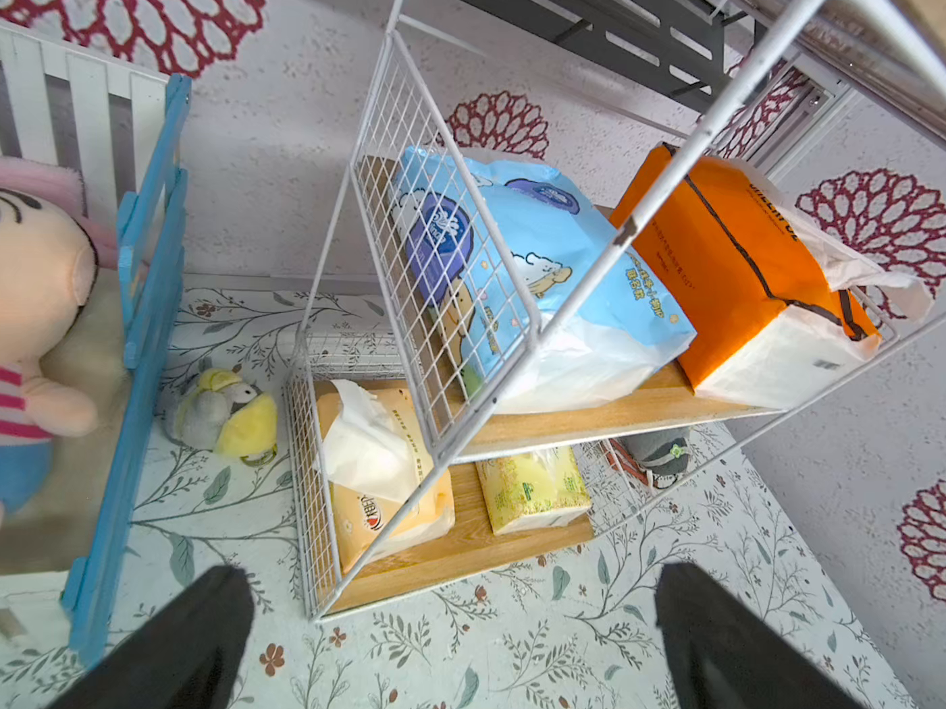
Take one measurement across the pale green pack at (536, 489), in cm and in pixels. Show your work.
Real span ≈ 10.3 cm
Endpoints: (484, 500), (584, 481)
Span in the image = sqrt((584 - 484)^2 + (500 - 481)^2) = 102 px
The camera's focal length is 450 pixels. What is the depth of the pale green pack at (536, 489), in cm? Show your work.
Depth = focal length * real span / span in the image = 450 * 10.3 / 102 = 45.4 cm
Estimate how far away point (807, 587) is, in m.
0.607
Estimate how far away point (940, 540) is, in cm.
57.5
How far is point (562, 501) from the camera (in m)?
0.427
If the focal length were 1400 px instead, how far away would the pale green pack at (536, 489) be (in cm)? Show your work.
Depth = focal length * real span / span in the image = 1400 * 10.3 / 102 = 141.4 cm
